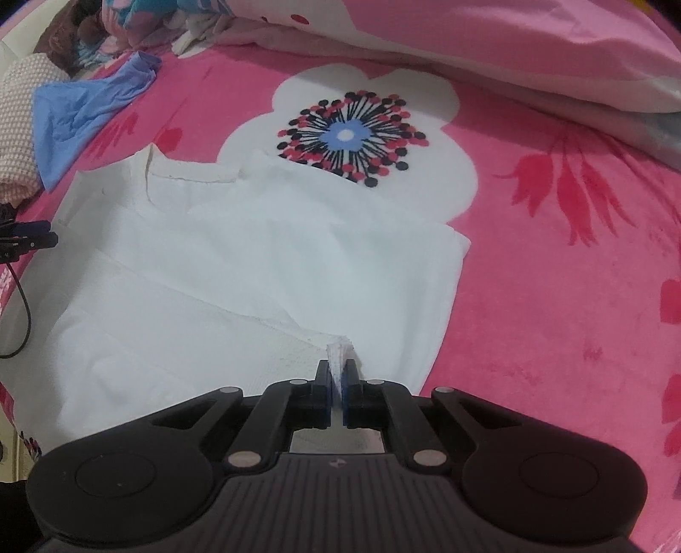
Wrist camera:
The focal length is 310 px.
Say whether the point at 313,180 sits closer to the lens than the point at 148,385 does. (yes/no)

No.

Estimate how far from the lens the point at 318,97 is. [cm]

27.7 centimeters.

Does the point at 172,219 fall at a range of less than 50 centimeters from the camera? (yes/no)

Yes.

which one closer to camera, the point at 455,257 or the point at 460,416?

The point at 460,416.

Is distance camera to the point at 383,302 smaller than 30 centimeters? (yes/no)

Yes.

